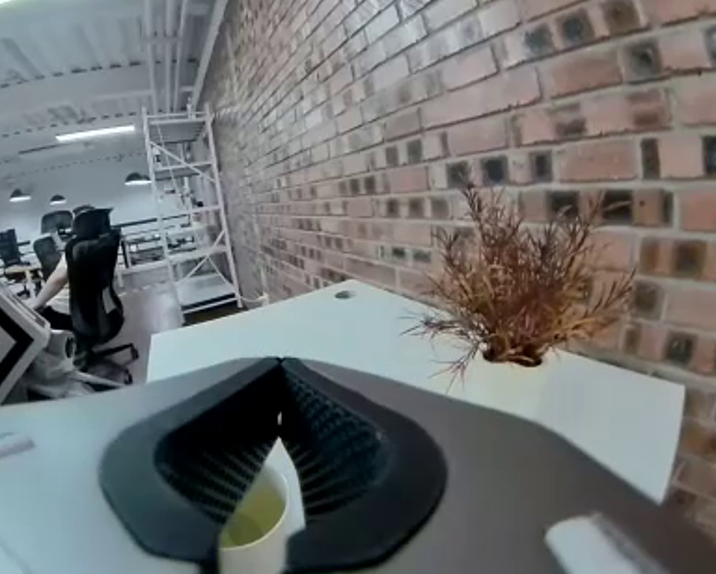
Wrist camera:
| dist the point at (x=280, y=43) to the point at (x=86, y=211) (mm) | 1453 |
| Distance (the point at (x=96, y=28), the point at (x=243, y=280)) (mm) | 2878 |
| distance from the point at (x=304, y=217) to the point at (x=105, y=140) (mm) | 3838 |
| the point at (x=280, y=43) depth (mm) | 797 |
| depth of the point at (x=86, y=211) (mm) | 1114 |
